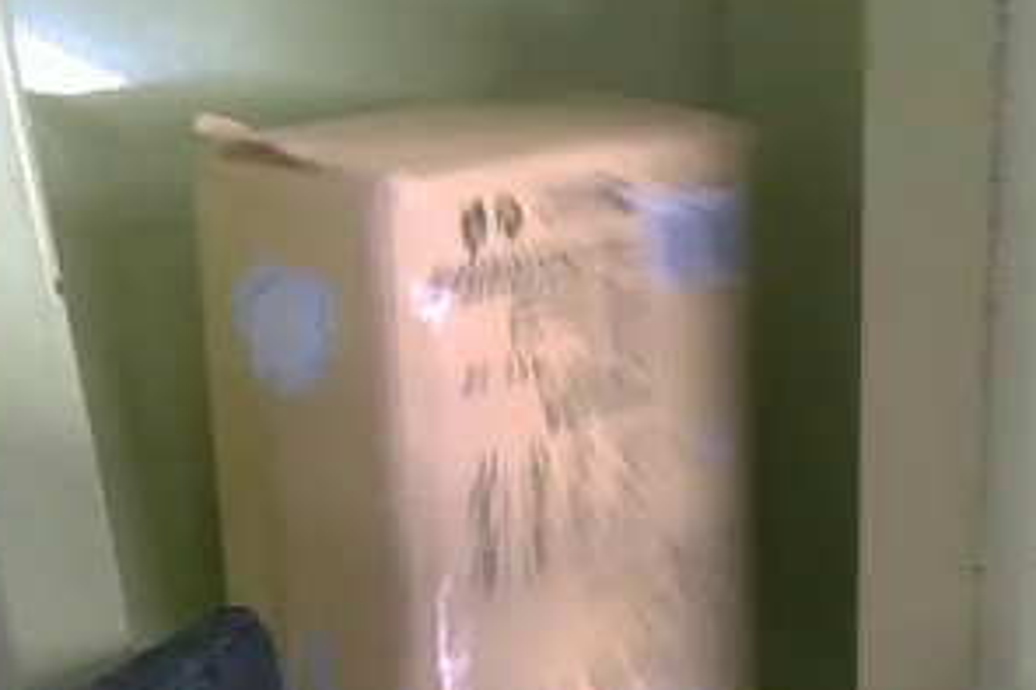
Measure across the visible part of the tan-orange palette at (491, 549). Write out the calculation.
Physical span: about 6.6 cm
Edge pixels: (227, 559), (748, 540)
Apparent span = sqrt((748 - 227)^2 + (559 - 540)^2) = 521 px
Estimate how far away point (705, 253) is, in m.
0.186
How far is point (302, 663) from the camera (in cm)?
17.2
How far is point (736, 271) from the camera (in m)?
0.191
